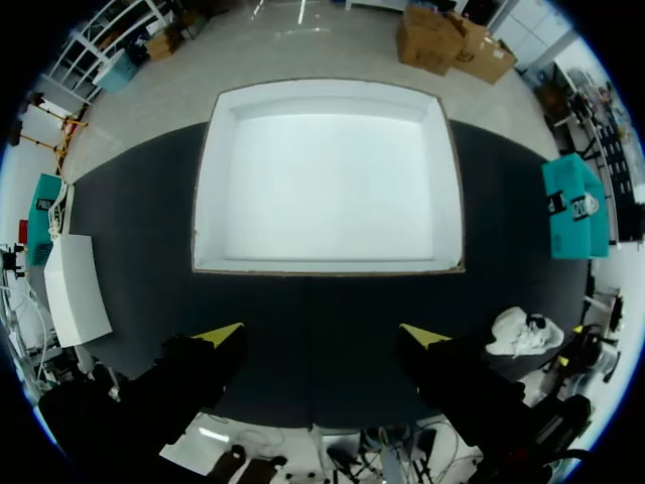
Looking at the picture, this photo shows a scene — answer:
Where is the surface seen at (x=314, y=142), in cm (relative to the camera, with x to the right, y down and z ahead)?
(-1.5, -18.8, 34.9)

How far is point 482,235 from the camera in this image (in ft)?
1.144

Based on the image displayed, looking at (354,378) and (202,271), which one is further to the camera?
(354,378)

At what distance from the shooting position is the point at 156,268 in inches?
13.90

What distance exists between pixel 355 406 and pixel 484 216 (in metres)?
0.480

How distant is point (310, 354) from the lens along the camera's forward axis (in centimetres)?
35.1

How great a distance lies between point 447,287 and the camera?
1.145 ft

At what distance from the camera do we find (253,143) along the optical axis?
1.145ft

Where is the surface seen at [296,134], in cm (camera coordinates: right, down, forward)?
(-4.8, -20.7, 34.9)

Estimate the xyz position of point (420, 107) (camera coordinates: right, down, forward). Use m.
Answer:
(0.178, -0.257, 0.298)

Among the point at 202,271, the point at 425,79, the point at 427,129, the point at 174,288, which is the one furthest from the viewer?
the point at 425,79

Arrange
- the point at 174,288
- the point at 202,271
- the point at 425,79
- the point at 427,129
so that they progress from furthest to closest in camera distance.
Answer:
the point at 425,79 → the point at 174,288 → the point at 427,129 → the point at 202,271

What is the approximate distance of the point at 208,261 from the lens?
0.287m

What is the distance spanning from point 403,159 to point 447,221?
0.141 metres

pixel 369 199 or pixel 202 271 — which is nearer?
pixel 202 271

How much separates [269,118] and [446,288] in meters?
0.471

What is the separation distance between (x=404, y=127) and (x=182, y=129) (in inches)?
19.06

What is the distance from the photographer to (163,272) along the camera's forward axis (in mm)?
353

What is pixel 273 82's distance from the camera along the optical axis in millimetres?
259

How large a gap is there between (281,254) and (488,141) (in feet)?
1.762

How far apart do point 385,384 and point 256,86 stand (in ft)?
1.945

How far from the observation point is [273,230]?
34.8 centimetres

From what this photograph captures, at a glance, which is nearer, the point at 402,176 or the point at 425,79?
the point at 402,176
